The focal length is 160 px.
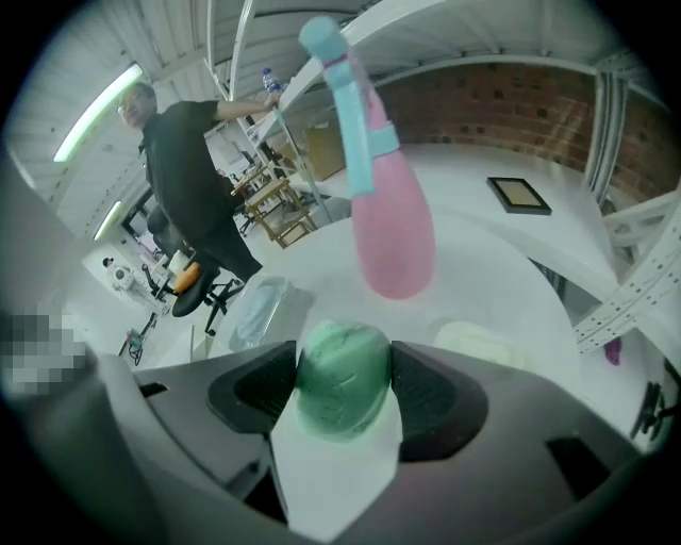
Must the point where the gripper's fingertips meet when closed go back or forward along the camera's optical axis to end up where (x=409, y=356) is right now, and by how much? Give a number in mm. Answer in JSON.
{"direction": "back", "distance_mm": 35}

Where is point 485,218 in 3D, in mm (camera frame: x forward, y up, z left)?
(253, 99, -286)

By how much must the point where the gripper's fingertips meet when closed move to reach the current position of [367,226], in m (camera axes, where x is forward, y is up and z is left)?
(0.019, 0.086, -0.026)

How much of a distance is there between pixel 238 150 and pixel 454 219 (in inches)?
225.68

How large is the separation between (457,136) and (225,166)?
5.504 m

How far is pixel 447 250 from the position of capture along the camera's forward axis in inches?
7.37

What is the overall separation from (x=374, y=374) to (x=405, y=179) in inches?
4.99

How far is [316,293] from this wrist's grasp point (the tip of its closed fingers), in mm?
125

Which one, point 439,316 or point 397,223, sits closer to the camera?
point 397,223

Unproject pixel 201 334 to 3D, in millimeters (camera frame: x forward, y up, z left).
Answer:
(1310, -713, 1509)

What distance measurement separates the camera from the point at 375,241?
0.130 m

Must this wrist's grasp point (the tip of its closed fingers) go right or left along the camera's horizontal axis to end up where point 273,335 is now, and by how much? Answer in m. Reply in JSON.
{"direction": "left", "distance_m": 0.084}

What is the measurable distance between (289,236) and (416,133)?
4.771 feet

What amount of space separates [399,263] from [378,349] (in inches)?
3.14

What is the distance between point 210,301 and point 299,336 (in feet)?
5.271

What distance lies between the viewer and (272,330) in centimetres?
19.1

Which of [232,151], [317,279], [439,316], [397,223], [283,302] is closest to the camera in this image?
[397,223]

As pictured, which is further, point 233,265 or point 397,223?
point 233,265

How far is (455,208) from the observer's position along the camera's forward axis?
0.305 metres

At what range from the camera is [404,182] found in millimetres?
102

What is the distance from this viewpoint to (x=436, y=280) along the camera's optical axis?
0.554ft

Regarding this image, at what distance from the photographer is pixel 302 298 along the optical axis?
229 millimetres

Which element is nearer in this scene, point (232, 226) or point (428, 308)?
point (428, 308)

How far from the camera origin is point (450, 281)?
6.34 inches

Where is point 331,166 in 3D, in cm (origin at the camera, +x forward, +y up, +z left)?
(75.0, 52.3, 6.2)

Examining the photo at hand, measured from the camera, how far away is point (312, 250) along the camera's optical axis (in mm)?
296

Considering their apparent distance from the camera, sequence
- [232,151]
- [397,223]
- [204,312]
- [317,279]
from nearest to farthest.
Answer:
[397,223], [317,279], [204,312], [232,151]
